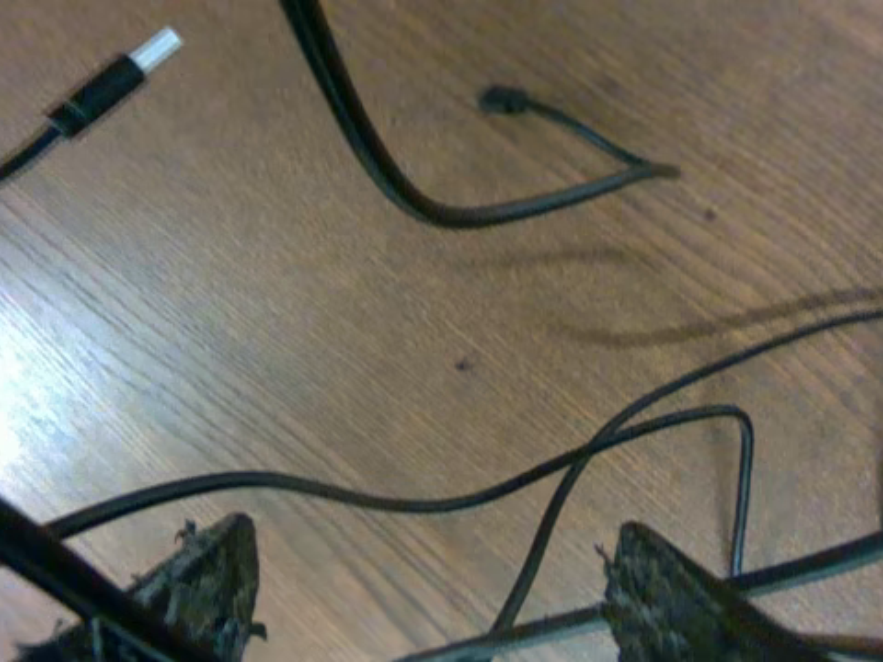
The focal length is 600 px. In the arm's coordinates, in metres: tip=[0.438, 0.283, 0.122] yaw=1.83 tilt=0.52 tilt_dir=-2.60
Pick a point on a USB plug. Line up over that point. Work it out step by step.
USB plug: pixel (116, 83)
Going straight down, the gripper lands at: (495, 449)
Error right in the image ≈ -0.163 m
Error up in the image ≈ 0.151 m
Image right, in the arm's axes = (cos(yaw), sin(yaw)) = (cos(1.83), sin(1.83)) = (-0.256, 0.967)
Image up, in the arm's axes = (-sin(yaw), cos(yaw)) = (-0.967, -0.256)
Move = error right × image right + error up × image up = -0.163 × (-0.256, 0.967) + 0.151 × (-0.967, -0.256) = (-0.104, -0.196) m
Target = tip + move = (0.438, 0.283) + (-0.104, -0.196) = (0.334, 0.087) m
Distance to move = √((-0.104)² + (-0.196)²) = 0.222 m
Lined up before the move (within 0.02 m)? 0.222 ≥ 0.02, so no
